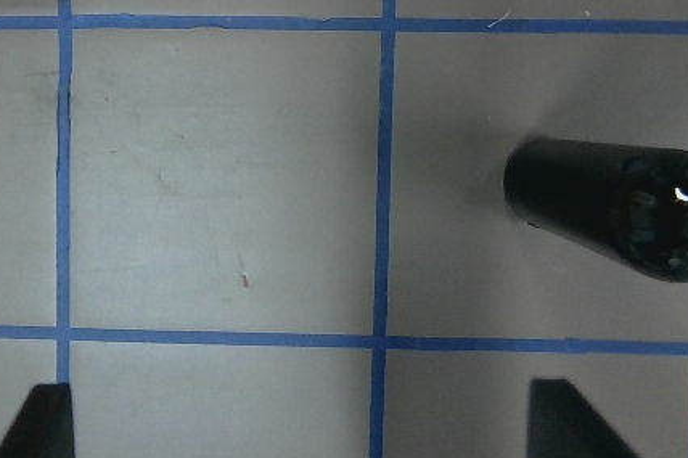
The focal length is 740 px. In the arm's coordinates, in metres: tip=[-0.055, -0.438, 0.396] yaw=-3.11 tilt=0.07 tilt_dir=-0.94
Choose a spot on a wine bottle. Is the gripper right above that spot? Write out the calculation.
Wine bottle: at (663, 209)
Where the gripper would land: (276, 183)
Gap right in the picture ≈ 0.190 m
Gap up in the picture ≈ 0.008 m (as if seen from straight overhead; perspective puts the point's pixel below the landing spot)
Picture right, in the arm's axes = (cos(yaw), sin(yaw)) = (cos(-3.11), sin(-3.11)) = (-1.000, -0.032)
Picture up, in the arm's axes = (-sin(yaw), cos(yaw)) = (0.032, -1.000)
Move = gap right × picture right + gap up × picture up = 0.190 × (-1.000, -0.032) + 0.008 × (0.032, -1.000) = (-0.190, -0.014) m
New position = tip + move = (-0.055, -0.438) + (-0.190, -0.014) = (-0.245, -0.452) m
Length of the move = √((-0.190)² + (-0.014)²) = 0.191 m
Lined up (within 0.02 m)? 0.191 ≥ 0.02, so no
